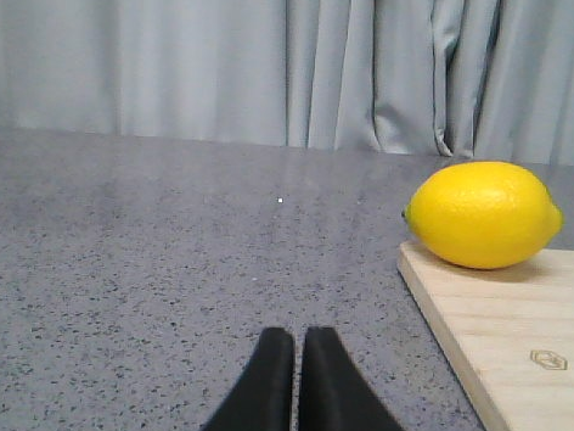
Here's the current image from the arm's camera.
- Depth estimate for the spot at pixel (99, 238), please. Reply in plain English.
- The spot at pixel (99, 238) lies at roughly 42.1 cm from the camera.
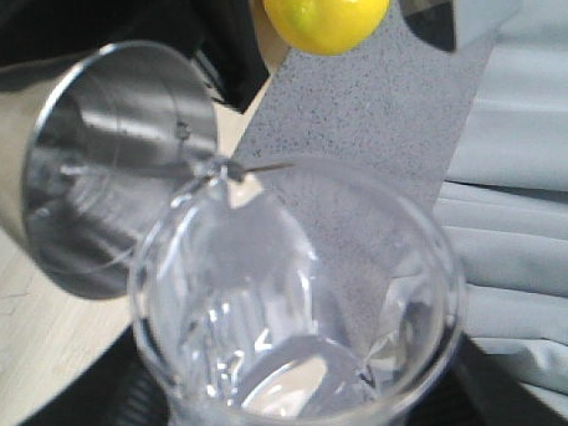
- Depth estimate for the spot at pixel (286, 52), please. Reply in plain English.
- The spot at pixel (286, 52) lies at roughly 37.5 cm from the camera.
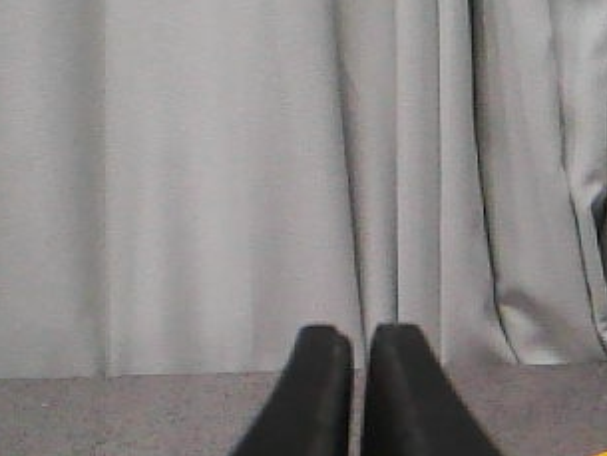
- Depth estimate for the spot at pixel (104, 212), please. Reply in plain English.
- The spot at pixel (104, 212) lies at roughly 76.2 cm from the camera.
